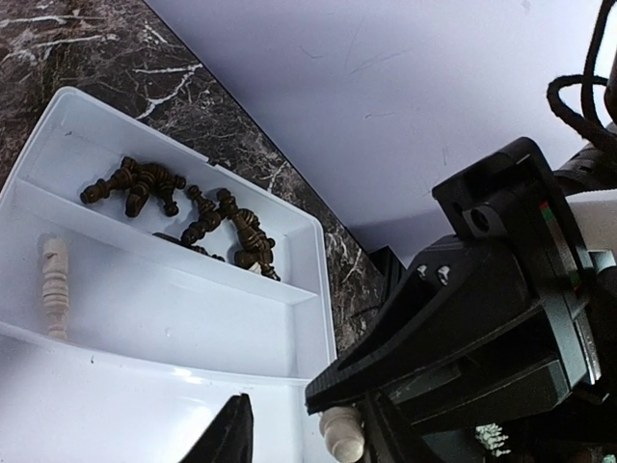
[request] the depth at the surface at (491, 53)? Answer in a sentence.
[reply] From where the picture was taken, the surface at (491, 53) is about 34.1 centimeters away.
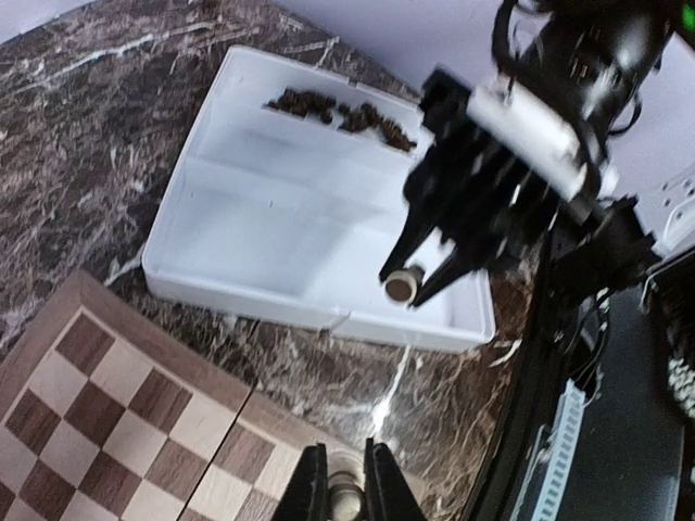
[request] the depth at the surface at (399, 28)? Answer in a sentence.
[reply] From where the picture was taken, the surface at (399, 28) is about 50.8 centimeters away.
